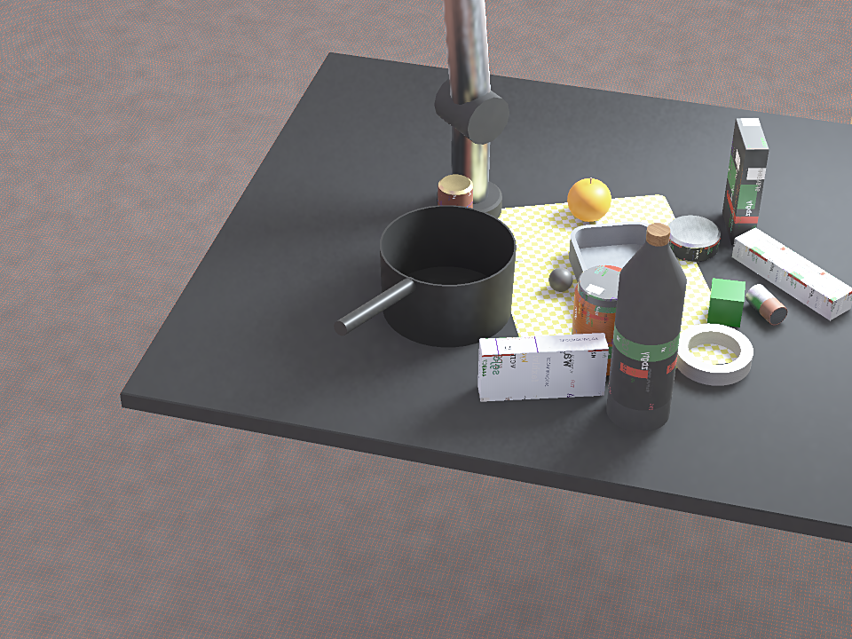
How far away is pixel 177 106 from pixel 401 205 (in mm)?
1964

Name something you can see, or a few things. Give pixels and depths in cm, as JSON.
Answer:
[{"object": "box", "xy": [792, 273], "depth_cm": 252.7}, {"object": "ball", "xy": [560, 280], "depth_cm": 252.4}]

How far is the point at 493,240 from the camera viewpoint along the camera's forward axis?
2523 mm

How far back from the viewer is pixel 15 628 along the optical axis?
10.210ft

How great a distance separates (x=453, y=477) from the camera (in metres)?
3.433

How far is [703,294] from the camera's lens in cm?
254.7

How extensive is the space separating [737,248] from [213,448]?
1.340 metres

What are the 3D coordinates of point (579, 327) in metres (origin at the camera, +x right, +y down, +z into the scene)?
(0.215, 0.012, 2.360)

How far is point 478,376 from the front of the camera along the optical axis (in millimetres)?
2359

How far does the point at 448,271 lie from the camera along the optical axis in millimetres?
2582

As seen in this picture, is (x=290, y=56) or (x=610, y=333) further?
(x=290, y=56)

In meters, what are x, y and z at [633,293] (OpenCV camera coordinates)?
(0.268, -0.034, 2.169)

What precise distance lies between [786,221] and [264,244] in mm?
836

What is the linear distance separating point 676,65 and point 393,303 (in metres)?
2.594

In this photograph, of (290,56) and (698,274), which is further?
(290,56)

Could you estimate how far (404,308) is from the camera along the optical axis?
2.427 metres

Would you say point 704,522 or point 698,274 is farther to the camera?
point 704,522

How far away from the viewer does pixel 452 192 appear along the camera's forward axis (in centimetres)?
252.2
